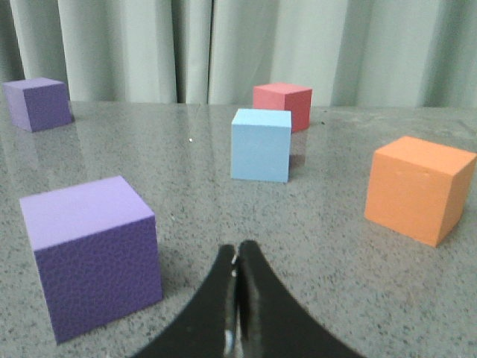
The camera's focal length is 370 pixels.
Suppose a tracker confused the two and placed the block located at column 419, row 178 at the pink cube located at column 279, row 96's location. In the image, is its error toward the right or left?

left

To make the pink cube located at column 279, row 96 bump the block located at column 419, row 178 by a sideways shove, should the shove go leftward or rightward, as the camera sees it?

rightward

